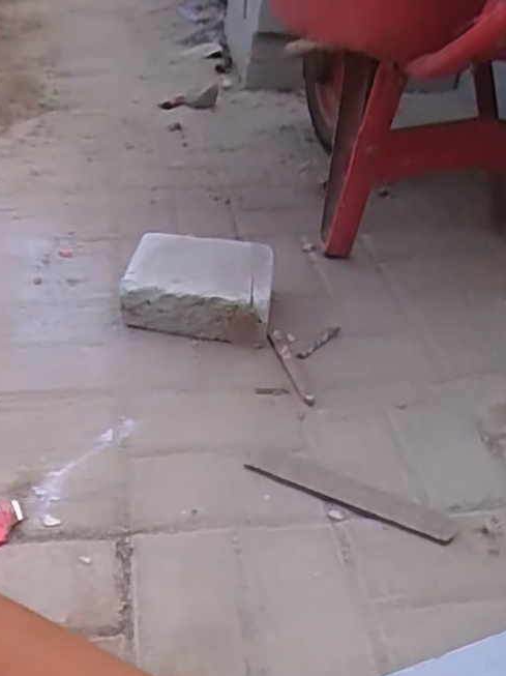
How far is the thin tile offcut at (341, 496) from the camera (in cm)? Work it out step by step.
Opposite edges: (256, 455), (456, 535)
Physical span ≈ 22.4 cm
Span in pixels = √((456 - 256)² + (535 - 455)²) = 215 px
Focal length ≈ 670 px
Distance from the camera = focal length · physical span / span in pixels = 670 · 22.4 / 215 = 69.8 cm
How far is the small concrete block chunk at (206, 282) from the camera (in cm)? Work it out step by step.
Opposite edges: (119, 289), (271, 289)
Physical span ≈ 21.6 cm
Span in pixels = 271 - 119 = 152 px
Distance from the camera = focal length · physical span / span in pixels = 670 · 21.6 / 152 = 95.2 cm
